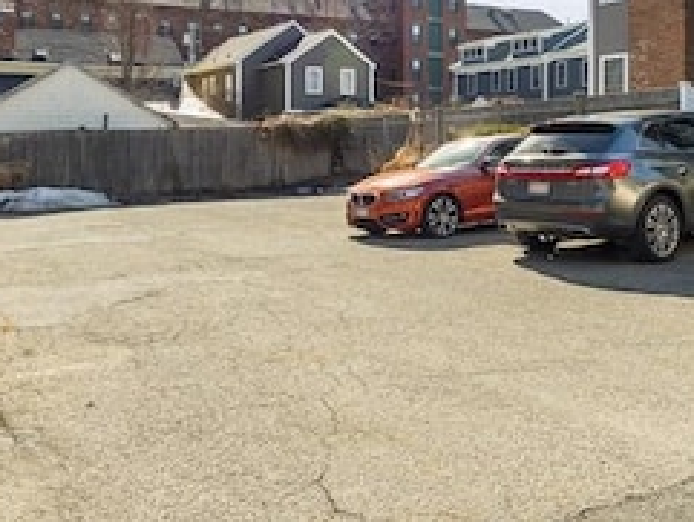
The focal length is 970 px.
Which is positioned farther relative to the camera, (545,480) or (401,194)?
(401,194)

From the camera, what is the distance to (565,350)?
6585 millimetres

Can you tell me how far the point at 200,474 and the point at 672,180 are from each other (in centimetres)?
723

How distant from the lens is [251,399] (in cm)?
565

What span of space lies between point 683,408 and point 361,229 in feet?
30.0

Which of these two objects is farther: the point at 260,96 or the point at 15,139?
the point at 260,96

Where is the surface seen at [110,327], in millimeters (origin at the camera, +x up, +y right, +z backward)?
(-487, -1848, -7754)

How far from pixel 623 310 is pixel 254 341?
296 cm

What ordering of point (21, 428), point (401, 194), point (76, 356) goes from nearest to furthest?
point (21, 428)
point (76, 356)
point (401, 194)

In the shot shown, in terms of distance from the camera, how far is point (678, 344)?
667 centimetres

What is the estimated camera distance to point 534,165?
10423 mm

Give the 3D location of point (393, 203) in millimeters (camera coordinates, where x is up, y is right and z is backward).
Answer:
(809, 619, -13065)

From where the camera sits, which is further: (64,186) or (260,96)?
(260,96)

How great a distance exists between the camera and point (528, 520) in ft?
12.9

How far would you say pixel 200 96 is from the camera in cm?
5958

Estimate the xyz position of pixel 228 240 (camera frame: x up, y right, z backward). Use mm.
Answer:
(317, -1622, -13409)

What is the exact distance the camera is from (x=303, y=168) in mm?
25032

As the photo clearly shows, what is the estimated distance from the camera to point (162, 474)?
4.54m

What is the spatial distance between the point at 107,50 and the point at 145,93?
7.18 m

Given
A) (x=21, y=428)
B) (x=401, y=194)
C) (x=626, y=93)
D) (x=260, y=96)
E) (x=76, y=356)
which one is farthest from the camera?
(x=260, y=96)

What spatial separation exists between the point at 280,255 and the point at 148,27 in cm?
6440

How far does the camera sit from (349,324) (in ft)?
24.8

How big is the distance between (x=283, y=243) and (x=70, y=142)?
11.7 metres
